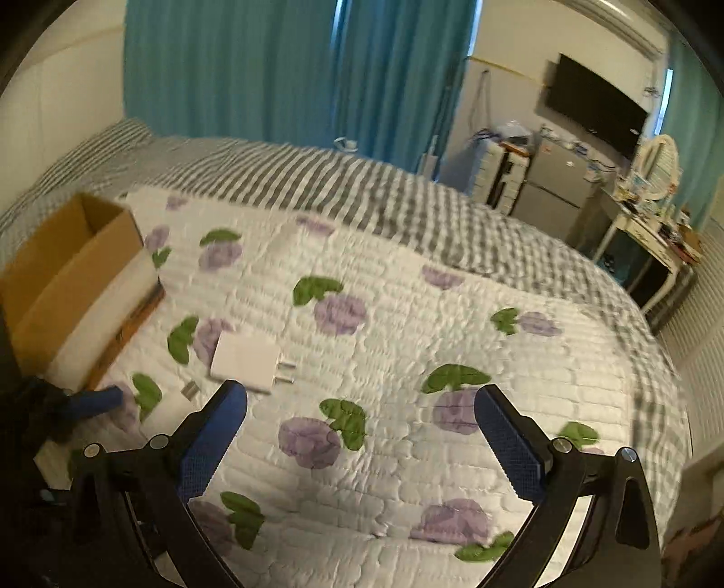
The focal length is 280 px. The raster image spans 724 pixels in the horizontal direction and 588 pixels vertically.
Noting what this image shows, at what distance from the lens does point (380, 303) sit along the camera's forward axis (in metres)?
0.260

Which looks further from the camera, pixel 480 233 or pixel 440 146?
pixel 440 146

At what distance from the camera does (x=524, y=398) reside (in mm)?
169

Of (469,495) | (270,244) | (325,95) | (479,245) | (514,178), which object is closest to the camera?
(469,495)

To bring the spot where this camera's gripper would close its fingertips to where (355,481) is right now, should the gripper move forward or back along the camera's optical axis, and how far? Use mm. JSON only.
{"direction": "forward", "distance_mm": 29}

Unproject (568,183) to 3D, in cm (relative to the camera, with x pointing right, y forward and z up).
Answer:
(118.0, 115.8, 68.5)

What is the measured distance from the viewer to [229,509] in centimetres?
13.9

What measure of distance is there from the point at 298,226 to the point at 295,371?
14.7 cm

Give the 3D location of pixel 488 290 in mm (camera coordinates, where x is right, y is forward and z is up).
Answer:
(133, 274, 14)

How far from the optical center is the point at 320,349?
0.230 meters

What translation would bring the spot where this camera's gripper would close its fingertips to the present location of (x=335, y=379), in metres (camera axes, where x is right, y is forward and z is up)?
(-0.022, 0.088, -0.024)

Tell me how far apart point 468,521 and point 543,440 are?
9.7 centimetres

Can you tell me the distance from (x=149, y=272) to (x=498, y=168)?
5.273 feet

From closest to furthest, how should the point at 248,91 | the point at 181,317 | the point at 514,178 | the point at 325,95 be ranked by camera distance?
the point at 181,317 → the point at 248,91 → the point at 514,178 → the point at 325,95

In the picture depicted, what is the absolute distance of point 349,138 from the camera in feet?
6.421

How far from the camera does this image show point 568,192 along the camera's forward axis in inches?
46.79

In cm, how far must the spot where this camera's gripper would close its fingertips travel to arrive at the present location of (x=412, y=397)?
8.8

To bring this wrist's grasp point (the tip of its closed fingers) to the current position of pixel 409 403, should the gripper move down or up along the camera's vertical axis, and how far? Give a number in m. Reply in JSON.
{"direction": "down", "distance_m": 0.038}

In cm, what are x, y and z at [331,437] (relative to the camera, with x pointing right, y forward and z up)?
(-2.2, 18.4, -9.6)

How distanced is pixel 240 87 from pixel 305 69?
566 mm

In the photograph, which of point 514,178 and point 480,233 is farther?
point 514,178

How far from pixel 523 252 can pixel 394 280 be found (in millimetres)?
219

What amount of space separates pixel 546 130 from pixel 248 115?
1.704m

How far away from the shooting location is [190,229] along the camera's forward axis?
0.283 meters

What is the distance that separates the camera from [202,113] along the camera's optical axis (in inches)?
35.08

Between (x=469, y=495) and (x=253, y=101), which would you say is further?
(x=253, y=101)

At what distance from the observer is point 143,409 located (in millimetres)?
169
